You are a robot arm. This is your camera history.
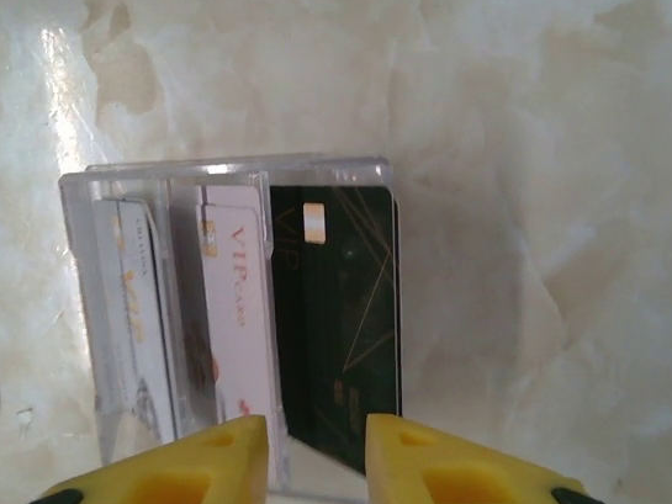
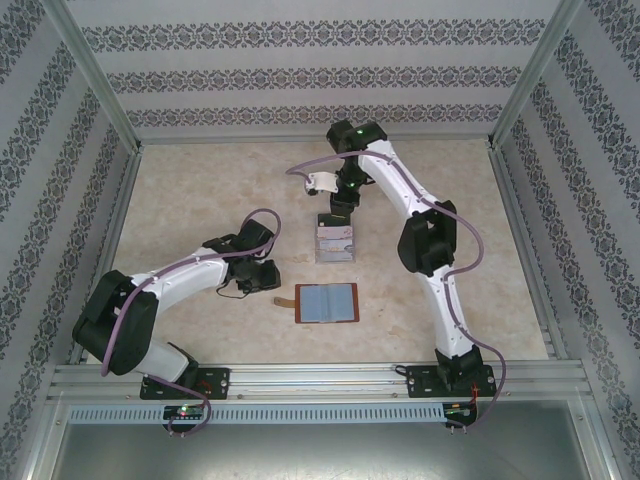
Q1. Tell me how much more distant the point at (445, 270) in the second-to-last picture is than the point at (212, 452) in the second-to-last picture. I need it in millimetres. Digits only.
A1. 119

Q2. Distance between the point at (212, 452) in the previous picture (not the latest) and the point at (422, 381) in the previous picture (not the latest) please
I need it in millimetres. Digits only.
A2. 141

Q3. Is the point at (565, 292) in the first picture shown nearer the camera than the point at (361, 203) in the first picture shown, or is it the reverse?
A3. point at (361, 203) in the first picture shown

